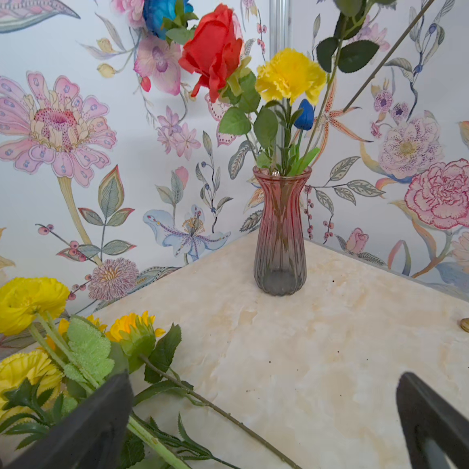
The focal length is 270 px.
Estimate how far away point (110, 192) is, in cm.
47.1
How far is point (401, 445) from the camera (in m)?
0.294
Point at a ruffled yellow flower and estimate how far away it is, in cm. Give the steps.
Position in the image: (291, 76)
Opposite edges: (257, 72), (326, 80)
Size in pixels = √((326 − 257)² + (80 − 72)²) = 69 px
Actual size ≈ 7.6 cm
Depth = focal length × actual size / size in pixels = 270 × 7.6 / 69 = 29.7 cm
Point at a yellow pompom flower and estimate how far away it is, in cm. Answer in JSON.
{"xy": [30, 296], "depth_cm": 29.6}
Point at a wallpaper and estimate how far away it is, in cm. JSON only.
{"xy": [57, 155], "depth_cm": 40.2}
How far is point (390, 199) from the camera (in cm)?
60.8
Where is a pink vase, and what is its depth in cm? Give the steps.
Position in the image: (281, 258)
Opposite edges: (278, 295), (282, 176)
Size in pixels = √((282 − 278)² + (295 − 176)²) = 119 px
Actual size ≈ 20.4 cm
Depth = focal length × actual size / size in pixels = 270 × 20.4 / 119 = 46.3 cm
